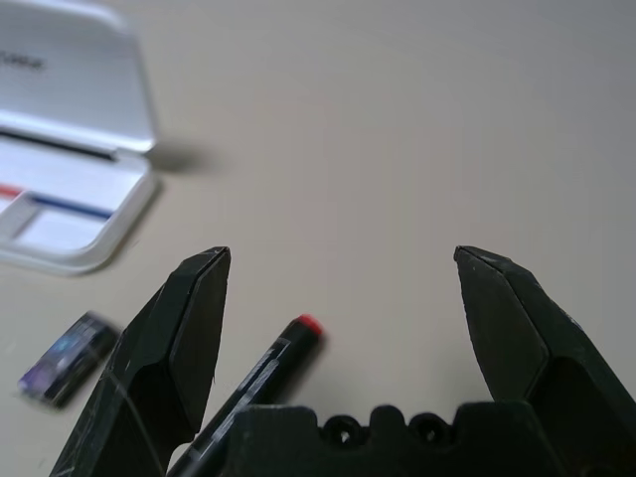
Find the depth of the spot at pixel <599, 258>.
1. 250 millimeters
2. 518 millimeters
1

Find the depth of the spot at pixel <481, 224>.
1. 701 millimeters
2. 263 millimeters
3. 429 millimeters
2

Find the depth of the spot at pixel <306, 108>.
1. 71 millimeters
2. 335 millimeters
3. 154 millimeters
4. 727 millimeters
2

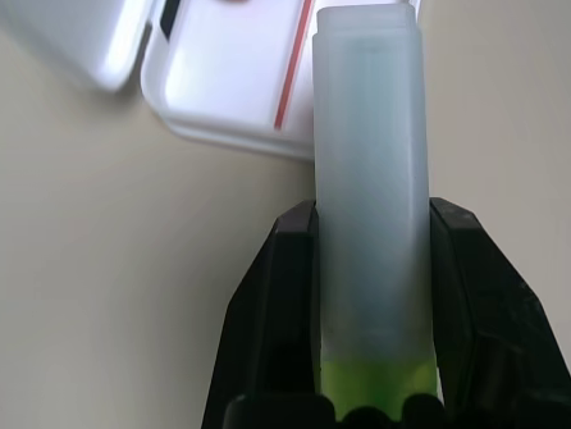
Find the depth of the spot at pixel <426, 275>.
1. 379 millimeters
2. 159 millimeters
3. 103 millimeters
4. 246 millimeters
3

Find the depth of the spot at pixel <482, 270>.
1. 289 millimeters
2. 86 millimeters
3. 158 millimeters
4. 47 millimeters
2

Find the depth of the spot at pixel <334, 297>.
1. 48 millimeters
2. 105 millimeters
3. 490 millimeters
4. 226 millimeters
2

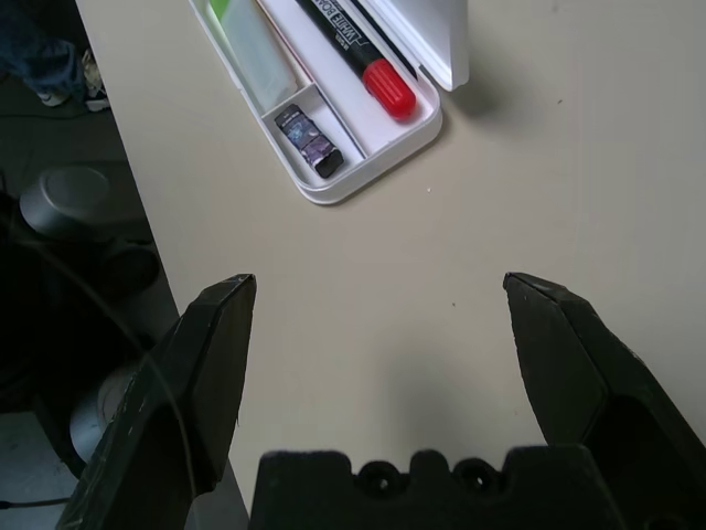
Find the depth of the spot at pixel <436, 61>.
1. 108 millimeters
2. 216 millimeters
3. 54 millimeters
2

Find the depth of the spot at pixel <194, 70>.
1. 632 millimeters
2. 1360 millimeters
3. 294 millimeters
3

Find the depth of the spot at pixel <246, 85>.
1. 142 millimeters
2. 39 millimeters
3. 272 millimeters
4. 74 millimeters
3

